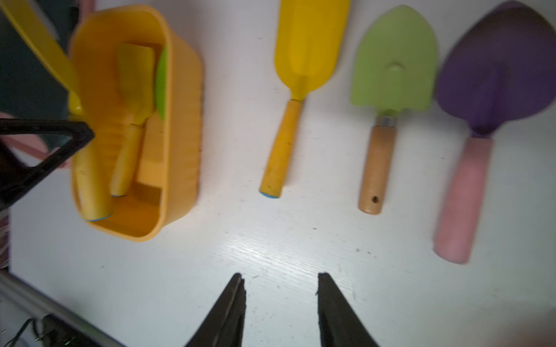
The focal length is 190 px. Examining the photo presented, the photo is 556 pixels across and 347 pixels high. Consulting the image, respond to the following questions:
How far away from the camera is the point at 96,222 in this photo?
0.810 ft

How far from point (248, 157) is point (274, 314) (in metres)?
0.189

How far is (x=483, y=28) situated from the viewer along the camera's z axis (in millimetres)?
167

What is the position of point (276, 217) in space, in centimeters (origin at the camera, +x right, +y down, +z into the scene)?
(-0.1, 5.2, 24.0)

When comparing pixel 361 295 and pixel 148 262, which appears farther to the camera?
pixel 148 262

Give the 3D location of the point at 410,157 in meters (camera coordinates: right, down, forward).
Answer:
(0.132, -0.014, 0.195)

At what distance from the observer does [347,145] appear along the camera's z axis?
0.693ft

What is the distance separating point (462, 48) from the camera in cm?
17.0

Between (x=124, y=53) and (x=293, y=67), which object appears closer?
(x=293, y=67)

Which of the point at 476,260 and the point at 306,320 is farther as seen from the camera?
the point at 306,320

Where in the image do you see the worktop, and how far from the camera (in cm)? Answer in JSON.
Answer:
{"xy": [271, 240], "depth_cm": 24.3}

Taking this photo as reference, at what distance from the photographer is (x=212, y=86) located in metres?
0.253

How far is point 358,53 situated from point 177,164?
0.222m

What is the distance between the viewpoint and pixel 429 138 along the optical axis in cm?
18.9

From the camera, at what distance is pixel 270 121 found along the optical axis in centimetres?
23.4

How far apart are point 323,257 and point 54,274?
1.721 ft

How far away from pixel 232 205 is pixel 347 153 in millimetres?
154

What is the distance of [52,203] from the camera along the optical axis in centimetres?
37.0
